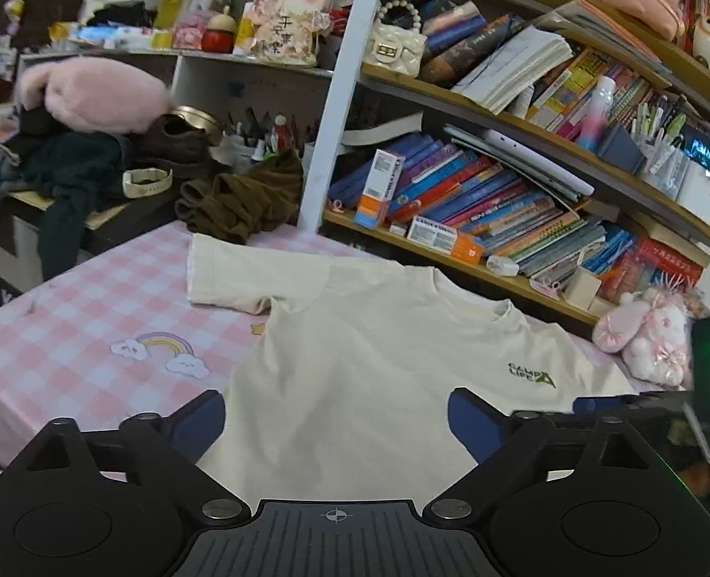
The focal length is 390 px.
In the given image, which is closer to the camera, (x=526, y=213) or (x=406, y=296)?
(x=406, y=296)

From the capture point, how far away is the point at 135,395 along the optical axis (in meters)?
0.291

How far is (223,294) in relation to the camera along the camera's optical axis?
1.487ft

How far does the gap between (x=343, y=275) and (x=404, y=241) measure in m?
0.182

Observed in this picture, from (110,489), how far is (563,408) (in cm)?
52.0

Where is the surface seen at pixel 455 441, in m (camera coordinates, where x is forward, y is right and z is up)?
(0.354, 0.099, -0.148)

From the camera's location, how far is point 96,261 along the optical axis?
1.457 ft

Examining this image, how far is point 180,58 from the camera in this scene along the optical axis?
715 millimetres

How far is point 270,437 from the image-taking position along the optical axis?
298 millimetres

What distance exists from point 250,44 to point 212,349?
1.863 feet

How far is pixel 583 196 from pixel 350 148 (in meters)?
0.497

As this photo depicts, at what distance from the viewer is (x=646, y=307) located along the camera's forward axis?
0.604 meters

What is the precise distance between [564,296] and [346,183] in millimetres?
506

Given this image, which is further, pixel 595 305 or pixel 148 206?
pixel 595 305

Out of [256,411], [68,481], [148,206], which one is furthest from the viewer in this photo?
[148,206]

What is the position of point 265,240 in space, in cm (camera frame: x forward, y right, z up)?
(65.1, -15.1, 8.1)

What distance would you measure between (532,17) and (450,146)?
346mm

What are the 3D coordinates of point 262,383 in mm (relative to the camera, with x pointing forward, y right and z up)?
(351, -86, -89)

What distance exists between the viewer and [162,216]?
1.931ft

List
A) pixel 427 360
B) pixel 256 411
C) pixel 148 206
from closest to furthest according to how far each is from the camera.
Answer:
pixel 256 411, pixel 427 360, pixel 148 206

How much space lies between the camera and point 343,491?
0.893 feet

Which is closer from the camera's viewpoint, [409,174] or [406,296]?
[406,296]

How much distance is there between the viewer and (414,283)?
0.645m
